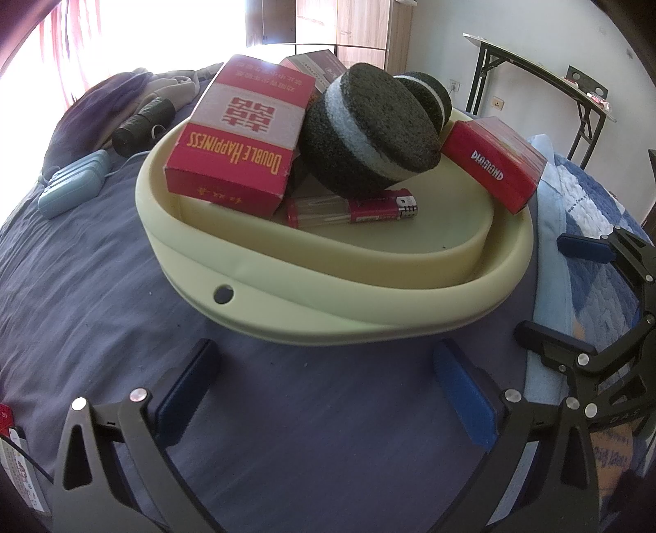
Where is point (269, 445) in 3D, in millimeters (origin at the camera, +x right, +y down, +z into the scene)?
(-24, 72, 87)

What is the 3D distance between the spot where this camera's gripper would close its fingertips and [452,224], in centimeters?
10.2

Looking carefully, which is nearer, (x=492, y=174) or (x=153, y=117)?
(x=492, y=174)

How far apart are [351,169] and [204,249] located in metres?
0.072

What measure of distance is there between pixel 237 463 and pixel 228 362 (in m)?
0.048

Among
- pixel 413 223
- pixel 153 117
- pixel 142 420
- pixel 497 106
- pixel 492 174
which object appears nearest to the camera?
pixel 142 420

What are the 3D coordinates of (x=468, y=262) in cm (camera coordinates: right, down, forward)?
(7.0, -0.6, 10.9)

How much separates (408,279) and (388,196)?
62 mm

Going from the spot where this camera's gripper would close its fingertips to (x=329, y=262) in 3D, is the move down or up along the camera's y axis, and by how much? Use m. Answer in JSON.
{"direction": "up", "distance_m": 0.039}

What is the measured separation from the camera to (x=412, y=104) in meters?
0.098

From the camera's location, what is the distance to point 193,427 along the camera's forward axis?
8.7cm

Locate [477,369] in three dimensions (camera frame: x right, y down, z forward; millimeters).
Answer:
(61, 38, 83)

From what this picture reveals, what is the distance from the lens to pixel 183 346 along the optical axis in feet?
0.348

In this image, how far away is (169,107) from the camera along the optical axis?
7.89 inches

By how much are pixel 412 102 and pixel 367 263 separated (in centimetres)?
8.5

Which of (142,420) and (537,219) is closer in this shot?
(142,420)

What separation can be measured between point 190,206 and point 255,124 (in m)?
0.048

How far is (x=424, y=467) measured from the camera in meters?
0.080

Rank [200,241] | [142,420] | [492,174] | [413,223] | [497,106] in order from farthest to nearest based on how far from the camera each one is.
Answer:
1. [497,106]
2. [413,223]
3. [492,174]
4. [200,241]
5. [142,420]

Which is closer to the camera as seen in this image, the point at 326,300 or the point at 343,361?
the point at 326,300

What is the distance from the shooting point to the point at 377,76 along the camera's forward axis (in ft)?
0.298

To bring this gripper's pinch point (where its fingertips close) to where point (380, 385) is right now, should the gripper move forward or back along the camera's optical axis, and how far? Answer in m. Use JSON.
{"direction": "back", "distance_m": 0.027}

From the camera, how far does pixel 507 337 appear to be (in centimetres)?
11.3

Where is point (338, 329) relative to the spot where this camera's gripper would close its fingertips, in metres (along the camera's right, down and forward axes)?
(0.004, -0.018, -0.054)

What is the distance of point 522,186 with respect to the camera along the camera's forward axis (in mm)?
93

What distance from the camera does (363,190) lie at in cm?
12.1

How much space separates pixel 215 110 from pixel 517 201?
0.152 m
